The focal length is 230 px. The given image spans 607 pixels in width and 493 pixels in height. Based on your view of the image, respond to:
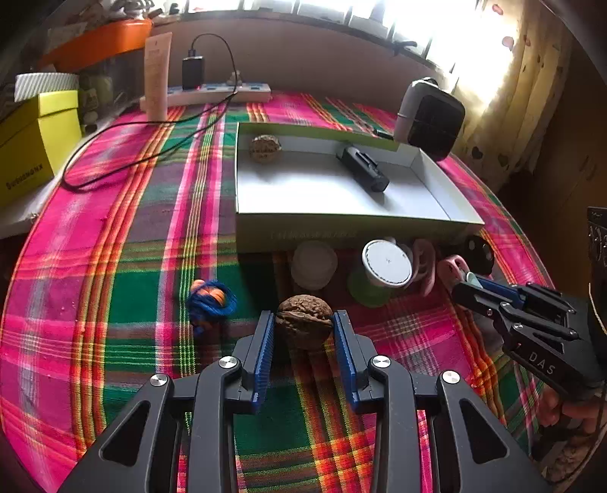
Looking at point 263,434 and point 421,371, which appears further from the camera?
point 421,371

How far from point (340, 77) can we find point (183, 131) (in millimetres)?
479

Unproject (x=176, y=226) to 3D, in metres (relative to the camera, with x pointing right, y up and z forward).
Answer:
(-0.094, 0.023, 0.155)

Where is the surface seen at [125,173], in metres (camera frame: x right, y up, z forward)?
(-0.186, 0.088, 0.180)

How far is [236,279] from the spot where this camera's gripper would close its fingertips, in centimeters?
4.8

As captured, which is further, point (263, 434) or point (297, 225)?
point (297, 225)

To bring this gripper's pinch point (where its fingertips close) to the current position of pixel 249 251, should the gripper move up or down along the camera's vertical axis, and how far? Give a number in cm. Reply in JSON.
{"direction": "up", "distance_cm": 3.9}

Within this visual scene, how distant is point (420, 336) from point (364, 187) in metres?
0.154

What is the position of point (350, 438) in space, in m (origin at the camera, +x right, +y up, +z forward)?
(0.025, -0.096, 0.095)

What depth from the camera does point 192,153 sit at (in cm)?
21.6

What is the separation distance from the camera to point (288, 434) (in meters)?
0.093

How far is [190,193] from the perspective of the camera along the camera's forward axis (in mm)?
178

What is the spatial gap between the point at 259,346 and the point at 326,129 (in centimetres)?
23.3

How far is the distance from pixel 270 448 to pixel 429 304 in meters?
0.146

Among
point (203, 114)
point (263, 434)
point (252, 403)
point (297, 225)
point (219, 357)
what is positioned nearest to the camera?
point (252, 403)

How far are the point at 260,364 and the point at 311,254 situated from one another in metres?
0.078

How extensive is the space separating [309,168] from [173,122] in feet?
0.729

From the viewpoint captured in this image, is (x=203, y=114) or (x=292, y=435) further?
(x=203, y=114)

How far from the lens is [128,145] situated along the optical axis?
0.213 metres

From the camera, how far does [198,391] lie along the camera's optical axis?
0.060 m

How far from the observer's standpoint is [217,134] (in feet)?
0.816

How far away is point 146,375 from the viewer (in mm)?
93

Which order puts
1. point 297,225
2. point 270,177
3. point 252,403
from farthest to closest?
point 270,177
point 297,225
point 252,403

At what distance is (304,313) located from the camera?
113 millimetres

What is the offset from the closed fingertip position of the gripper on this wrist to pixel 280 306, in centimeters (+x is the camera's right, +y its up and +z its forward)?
(-1.2, 1.0, -1.3)

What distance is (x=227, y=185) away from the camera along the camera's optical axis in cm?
19.2

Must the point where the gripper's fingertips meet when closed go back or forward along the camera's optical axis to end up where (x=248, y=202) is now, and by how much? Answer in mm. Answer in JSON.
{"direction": "forward", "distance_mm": 51}
